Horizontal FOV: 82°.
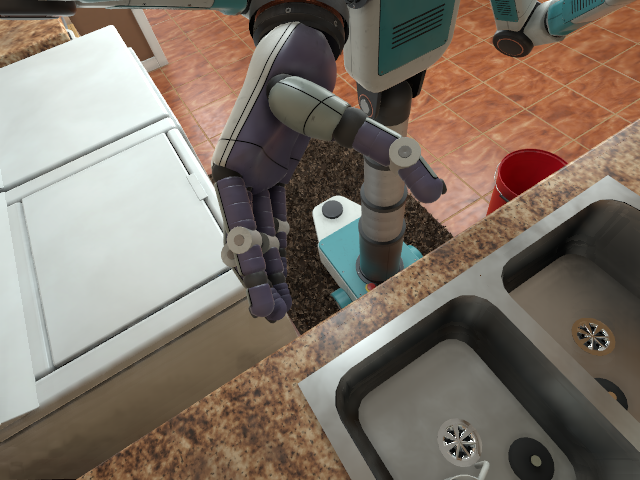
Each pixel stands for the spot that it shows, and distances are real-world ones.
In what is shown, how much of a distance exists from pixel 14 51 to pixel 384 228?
157.6cm

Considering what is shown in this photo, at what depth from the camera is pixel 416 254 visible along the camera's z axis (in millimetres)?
1651

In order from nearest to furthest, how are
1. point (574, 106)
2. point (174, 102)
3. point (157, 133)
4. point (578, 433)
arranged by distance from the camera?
point (578, 433) → point (157, 133) → point (574, 106) → point (174, 102)

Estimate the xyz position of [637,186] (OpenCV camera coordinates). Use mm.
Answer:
(693, -117, 809)

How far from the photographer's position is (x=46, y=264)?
0.87m

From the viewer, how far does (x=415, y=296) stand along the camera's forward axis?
2.398ft

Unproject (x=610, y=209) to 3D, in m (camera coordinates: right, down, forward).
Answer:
(0.631, -0.066, 0.805)

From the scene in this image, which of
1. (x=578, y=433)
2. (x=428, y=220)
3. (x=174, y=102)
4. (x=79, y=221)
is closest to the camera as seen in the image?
(x=578, y=433)

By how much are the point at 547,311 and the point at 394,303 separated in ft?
1.33

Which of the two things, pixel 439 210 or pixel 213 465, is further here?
pixel 439 210

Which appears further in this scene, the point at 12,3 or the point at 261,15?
the point at 12,3

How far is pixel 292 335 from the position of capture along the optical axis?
1.12 metres

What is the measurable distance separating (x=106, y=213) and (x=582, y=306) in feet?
3.83

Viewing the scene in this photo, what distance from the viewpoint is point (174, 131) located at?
1077 mm

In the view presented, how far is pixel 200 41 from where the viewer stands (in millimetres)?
3066

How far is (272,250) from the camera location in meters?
0.25

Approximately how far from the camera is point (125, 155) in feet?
3.42

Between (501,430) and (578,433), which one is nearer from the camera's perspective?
(578,433)

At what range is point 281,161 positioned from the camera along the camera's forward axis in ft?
0.84

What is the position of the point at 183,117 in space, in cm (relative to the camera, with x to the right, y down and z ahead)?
(-94.3, -84.7, 256.2)

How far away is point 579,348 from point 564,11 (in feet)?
2.32

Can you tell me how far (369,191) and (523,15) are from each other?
0.53 meters

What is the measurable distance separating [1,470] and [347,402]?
739 mm
